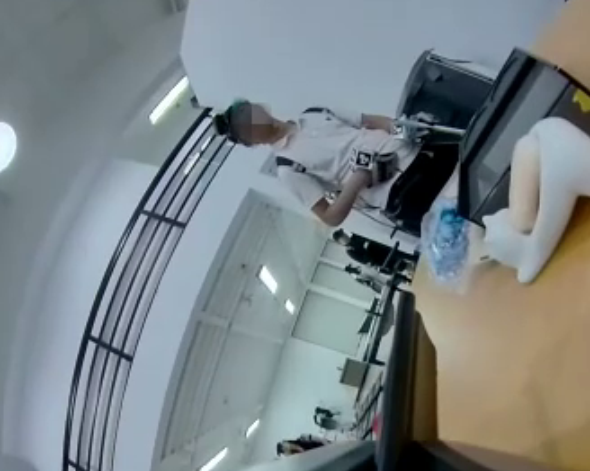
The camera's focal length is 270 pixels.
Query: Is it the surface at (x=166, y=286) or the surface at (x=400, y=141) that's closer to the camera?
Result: the surface at (x=400, y=141)
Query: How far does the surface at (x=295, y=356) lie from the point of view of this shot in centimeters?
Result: 503 cm
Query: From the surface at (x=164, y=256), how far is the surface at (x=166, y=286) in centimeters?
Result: 47 cm
